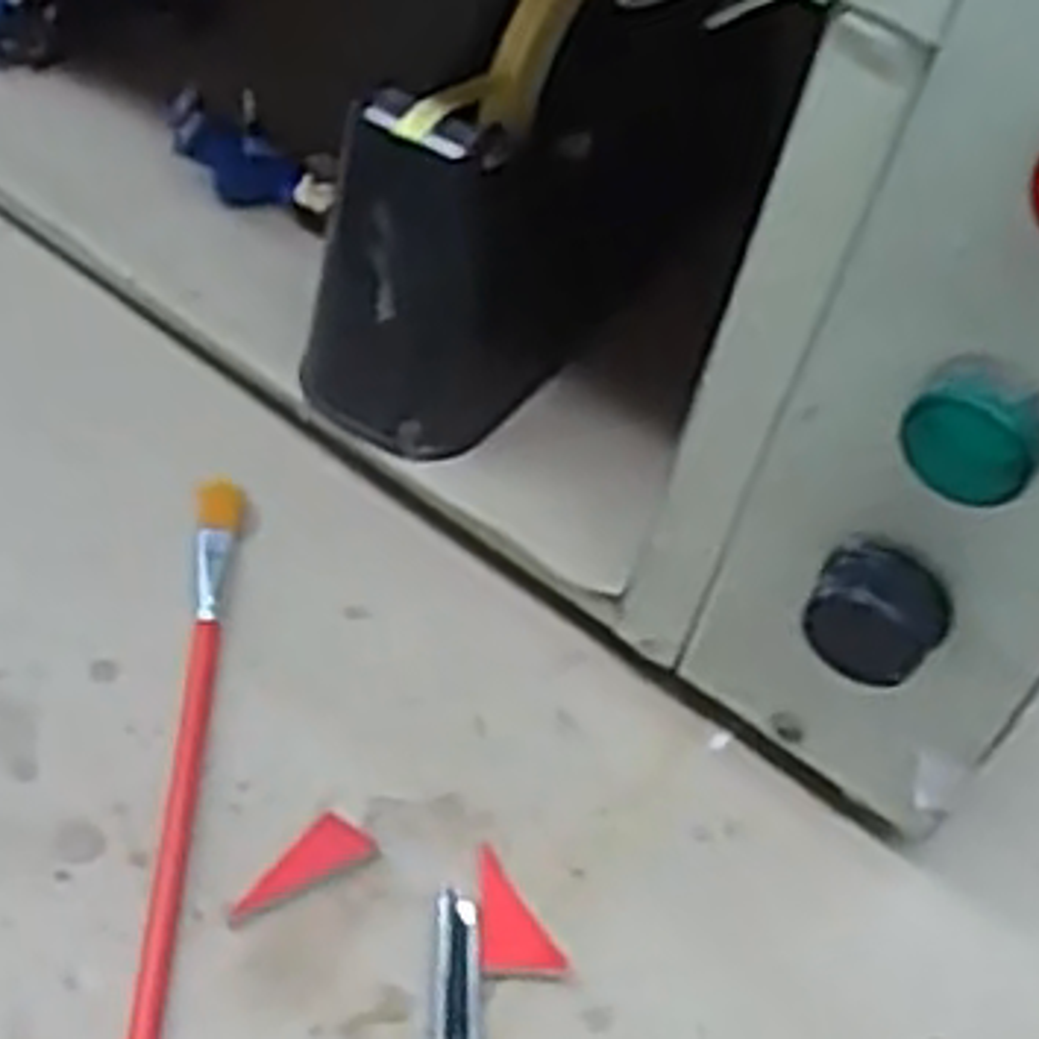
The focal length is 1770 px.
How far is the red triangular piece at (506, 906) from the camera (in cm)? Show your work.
Opposite edges: (479, 847), (566, 975)
True span ≈ 4.0 cm
Apparent span = √((566 - 479)² + (975 - 847)²) = 155 px
Distance from the camera = focal length × true span / apparent span = 1770 × 4.0 / 155 = 45.7 cm
